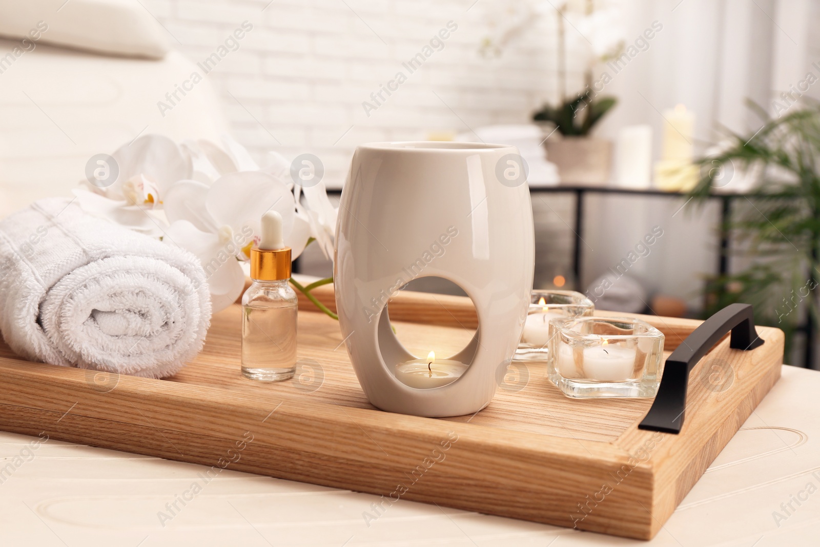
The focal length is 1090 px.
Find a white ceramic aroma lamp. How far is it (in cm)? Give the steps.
Position in the image: (434, 240)
Opposite edges: (425, 415), (439, 142)
Size in the image = √((439 - 425)² + (415 - 142)²) = 273 px
Physical size ≈ 13.5 cm
Depth = focal length × physical size / size in the image = 1090 × 13.5 / 273 = 53.9 cm
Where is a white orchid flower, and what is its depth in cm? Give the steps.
Position in the image: (229, 225)
Opposite edges: (169, 241), (293, 203)
Size in the image = √((293 - 169)² + (241 - 203)²) = 130 px
Physical size ≈ 8.0 cm
Depth = focal length × physical size / size in the image = 1090 × 8.0 / 130 = 67.1 cm
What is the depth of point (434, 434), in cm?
51.5
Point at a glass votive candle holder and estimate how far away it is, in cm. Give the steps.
Position in the image: (605, 357)
Opposite edges: (549, 352), (662, 362)
Size in the image = √((662 - 549)² + (362 - 352)²) = 113 px
Physical size ≈ 6.1 cm
Depth = focal length × physical size / size in the image = 1090 × 6.1 / 113 = 58.8 cm
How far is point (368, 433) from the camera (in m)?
0.522
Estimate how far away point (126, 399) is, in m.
0.560
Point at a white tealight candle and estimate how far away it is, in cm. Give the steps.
Position in the image: (430, 371)
Opposite edges: (396, 374), (467, 368)
Size in the image = √((467 - 396)² + (374 - 368)²) = 71 px
Physical size ≈ 3.7 cm
Depth = focal length × physical size / size in the image = 1090 × 3.7 / 71 = 56.8 cm
